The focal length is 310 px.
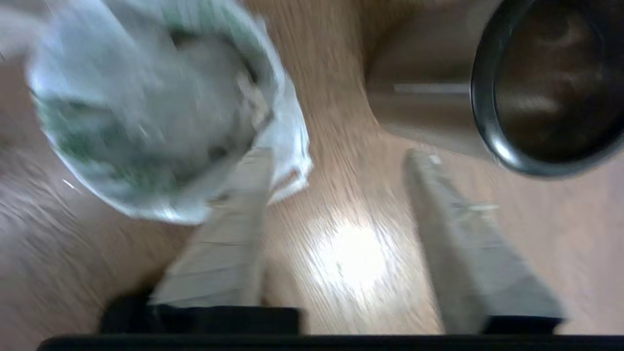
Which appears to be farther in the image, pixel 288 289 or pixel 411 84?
pixel 288 289

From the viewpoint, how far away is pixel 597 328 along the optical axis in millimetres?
801

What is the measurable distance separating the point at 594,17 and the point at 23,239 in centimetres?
87.4

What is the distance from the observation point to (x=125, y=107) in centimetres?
29.4

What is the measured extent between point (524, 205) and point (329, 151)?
452mm

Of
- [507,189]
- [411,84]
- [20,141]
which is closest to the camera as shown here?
[411,84]

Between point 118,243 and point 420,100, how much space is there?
0.584 meters

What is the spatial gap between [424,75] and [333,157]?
0.260 metres

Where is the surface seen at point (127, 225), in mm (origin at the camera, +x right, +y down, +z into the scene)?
(-349, 90, 585)

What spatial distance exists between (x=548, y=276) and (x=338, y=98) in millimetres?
658

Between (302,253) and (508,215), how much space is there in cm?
45.8

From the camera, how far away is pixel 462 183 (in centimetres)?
65.1

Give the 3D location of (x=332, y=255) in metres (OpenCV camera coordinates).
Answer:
(0.039, 0.165, 0.661)

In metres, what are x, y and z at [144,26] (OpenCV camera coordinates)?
(-0.150, -0.133, 0.275)

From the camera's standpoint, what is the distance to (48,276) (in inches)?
23.32

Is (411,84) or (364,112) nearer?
(411,84)

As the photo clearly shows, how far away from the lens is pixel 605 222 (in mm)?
723

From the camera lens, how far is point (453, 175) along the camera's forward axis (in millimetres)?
645

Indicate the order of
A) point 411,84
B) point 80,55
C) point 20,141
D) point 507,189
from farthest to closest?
point 507,189 → point 20,141 → point 411,84 → point 80,55

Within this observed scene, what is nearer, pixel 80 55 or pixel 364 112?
pixel 80 55

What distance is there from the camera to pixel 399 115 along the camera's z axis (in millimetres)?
484

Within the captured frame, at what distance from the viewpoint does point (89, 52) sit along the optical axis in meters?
0.260

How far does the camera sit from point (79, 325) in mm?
625
